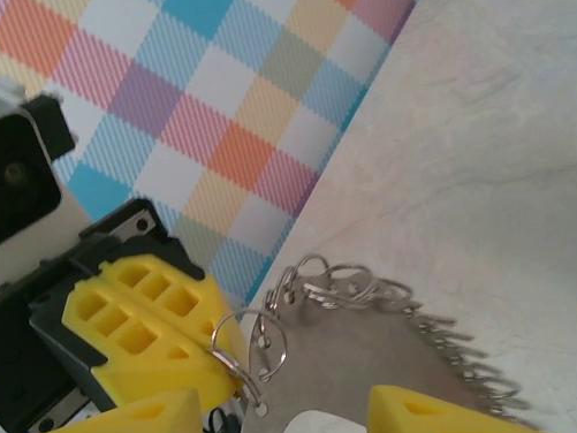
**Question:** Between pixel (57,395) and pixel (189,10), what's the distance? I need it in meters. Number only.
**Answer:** 0.660

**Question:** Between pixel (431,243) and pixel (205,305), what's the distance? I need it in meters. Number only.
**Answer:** 0.332

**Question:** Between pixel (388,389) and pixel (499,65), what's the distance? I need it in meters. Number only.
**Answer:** 0.484

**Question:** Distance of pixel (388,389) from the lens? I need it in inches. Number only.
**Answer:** 3.3

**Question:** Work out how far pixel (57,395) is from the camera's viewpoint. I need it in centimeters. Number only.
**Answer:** 17.5

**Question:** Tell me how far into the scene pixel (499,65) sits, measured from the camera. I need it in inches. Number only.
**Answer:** 19.0

